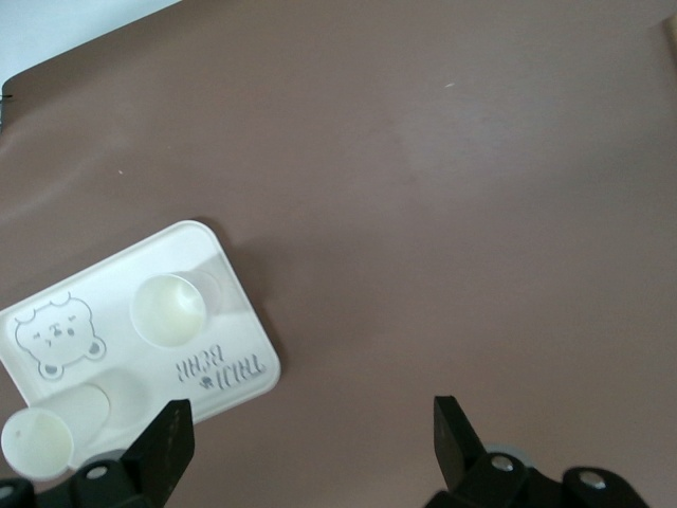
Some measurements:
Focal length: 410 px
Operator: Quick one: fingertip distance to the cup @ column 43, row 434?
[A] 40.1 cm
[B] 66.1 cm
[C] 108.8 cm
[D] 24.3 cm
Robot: [A]
